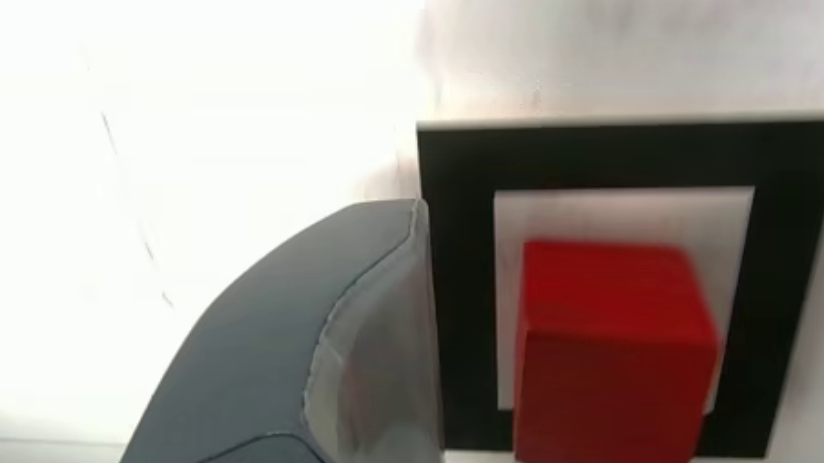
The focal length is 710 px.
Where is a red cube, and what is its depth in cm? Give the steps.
Location: (617, 349)
Edges: (516, 351), (716, 363)
Size in pixels = √((716 - 516)² + (363 - 351)²) = 200 px
True size ≈ 4.1 cm
Depth = focal length × true size / size in pixels = 710 × 4.1 / 200 = 14.6 cm
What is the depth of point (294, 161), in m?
0.178
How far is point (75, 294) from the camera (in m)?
0.209
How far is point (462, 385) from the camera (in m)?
0.210
